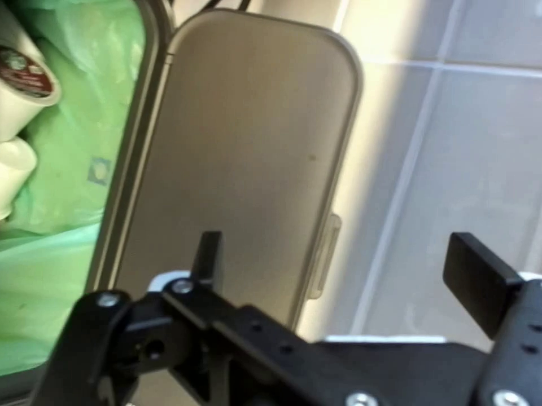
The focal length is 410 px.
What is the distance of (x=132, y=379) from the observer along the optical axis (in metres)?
0.11

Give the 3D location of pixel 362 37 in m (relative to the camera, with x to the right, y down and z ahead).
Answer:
(0.084, -0.152, 0.384)

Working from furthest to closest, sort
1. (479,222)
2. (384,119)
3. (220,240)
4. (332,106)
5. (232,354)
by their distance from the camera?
(384,119)
(479,222)
(332,106)
(220,240)
(232,354)

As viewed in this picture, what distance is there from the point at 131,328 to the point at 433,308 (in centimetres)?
27.8

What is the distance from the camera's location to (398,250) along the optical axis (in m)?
0.34

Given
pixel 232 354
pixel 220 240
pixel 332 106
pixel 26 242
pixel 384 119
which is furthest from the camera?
pixel 384 119

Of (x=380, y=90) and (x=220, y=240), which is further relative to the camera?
(x=380, y=90)

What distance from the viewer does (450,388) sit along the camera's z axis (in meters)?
0.08

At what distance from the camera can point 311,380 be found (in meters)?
0.07

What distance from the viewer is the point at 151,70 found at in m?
0.24

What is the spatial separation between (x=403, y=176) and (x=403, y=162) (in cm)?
1.2

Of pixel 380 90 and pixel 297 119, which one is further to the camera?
pixel 380 90

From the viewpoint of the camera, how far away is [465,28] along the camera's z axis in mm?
344

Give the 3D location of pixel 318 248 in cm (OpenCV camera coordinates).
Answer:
(2.5, 2.5, 22.7)

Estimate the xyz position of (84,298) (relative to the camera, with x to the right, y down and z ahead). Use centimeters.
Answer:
(-4.9, 2.5, 10.6)

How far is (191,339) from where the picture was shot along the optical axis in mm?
107

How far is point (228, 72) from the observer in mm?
231

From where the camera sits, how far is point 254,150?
22.9 cm

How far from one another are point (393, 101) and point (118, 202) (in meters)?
0.25

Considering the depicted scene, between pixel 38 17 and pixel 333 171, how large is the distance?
8.57 inches

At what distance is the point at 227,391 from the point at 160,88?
0.606 ft

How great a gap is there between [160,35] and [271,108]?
0.258 feet
